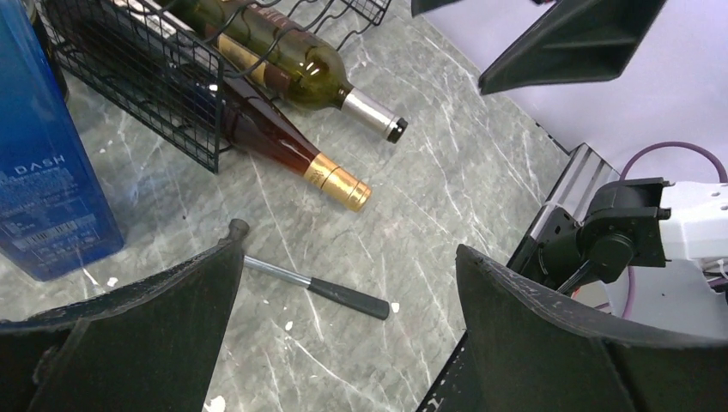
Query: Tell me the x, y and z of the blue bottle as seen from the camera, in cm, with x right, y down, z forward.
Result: -18.8, 1.4, 22.8
